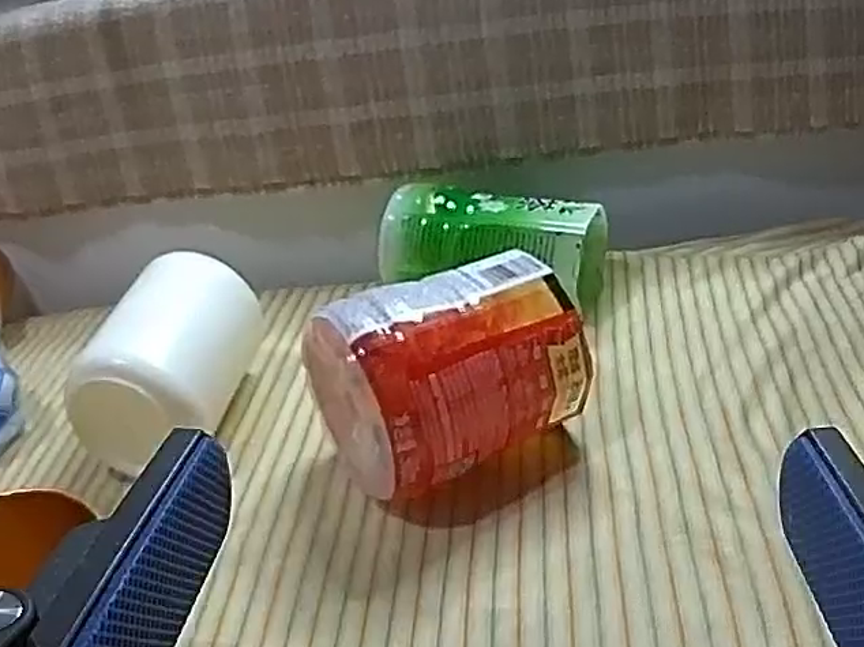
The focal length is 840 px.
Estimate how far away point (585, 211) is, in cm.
43.8
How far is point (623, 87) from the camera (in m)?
0.487
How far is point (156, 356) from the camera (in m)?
0.331
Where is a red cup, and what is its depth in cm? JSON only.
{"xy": [455, 386], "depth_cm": 30.2}
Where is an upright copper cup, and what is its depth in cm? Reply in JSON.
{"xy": [6, 563], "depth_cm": 21.7}
